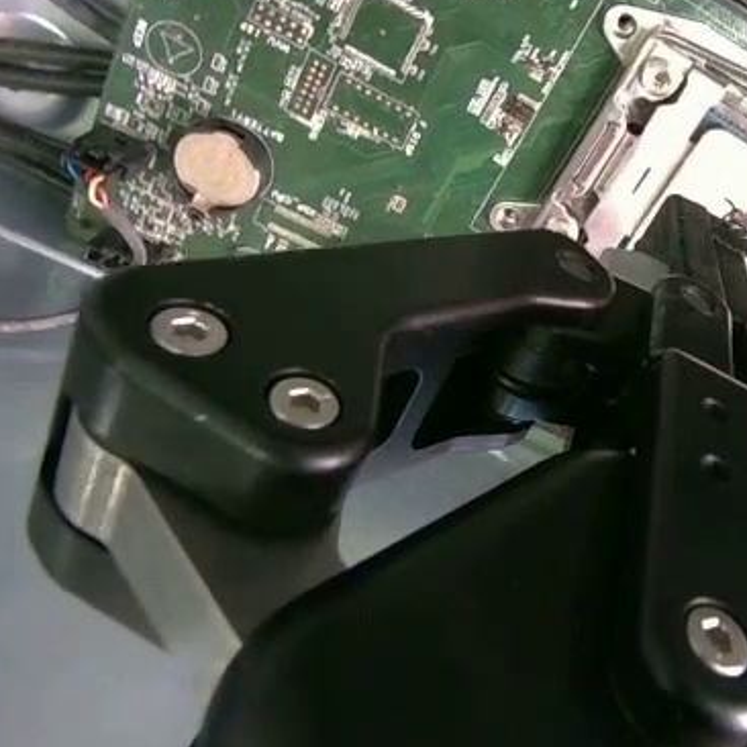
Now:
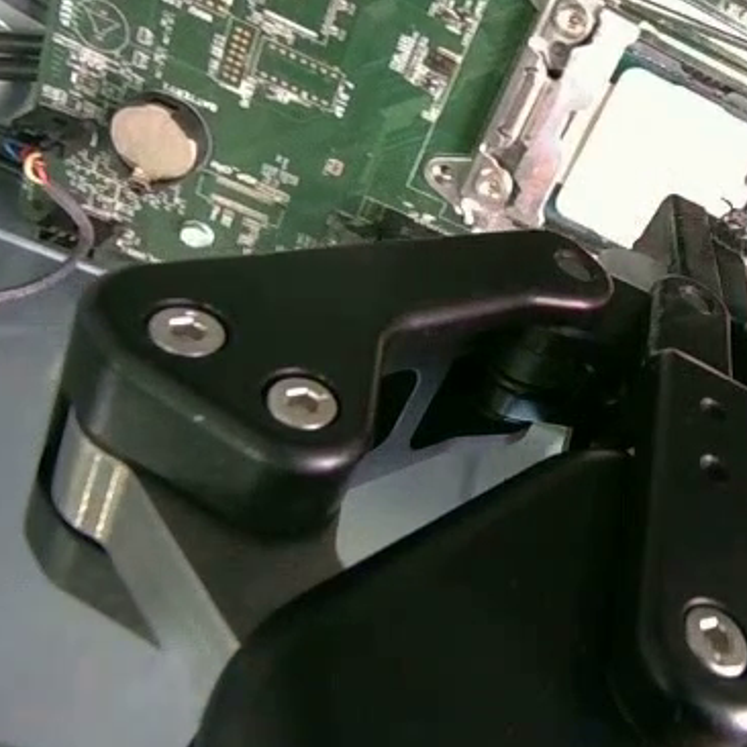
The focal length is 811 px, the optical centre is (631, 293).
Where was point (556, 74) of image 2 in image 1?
[636, 129]
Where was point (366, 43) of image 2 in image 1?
[445, 85]
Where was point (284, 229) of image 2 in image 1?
hidden
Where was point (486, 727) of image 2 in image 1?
on the gripper
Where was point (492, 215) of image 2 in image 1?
hidden
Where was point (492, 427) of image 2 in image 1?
on the gripper
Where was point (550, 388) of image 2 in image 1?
on the gripper
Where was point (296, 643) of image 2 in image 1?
on the gripper
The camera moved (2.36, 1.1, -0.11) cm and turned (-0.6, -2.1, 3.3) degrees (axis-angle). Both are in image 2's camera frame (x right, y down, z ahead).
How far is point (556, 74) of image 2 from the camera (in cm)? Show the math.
Same point in image 1: (636, 129)
Lens distortion: small
Without the rotation = (636, 129) rotated by (0.6, 2.1, -3.3) degrees = (656, 119)
Shift in x = 656 - 556 = 100 px
Pixels from centre = 656 - 631 = 25 px
Depth = (focal length × move right - pixels from centre × move ahead) / shift = (811 × 2.36 - 25 × (-0.11)) / 100 = (1913.96 - (-2.75)) / 100 = 1916.71 / 100 = 19.2 cm
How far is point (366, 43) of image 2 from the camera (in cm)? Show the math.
Same point in image 1: (445, 85)
Lens distortion: small
Without the rotation = (445, 85) rotated by (0.6, 2.1, -3.3) degrees = (464, 88)
Shift in x = 464 - 366 = 98 px
Pixels from centre = 464 - 631 = -167 px
Depth = (focal length × move right - pixels from centre × move ahead) / shift = (811 × 2.36 - (-167) × (-0.11)) / 98 = (1913.96 - 18.37) / 98 = 1895.59 / 98 = 19.3 cm
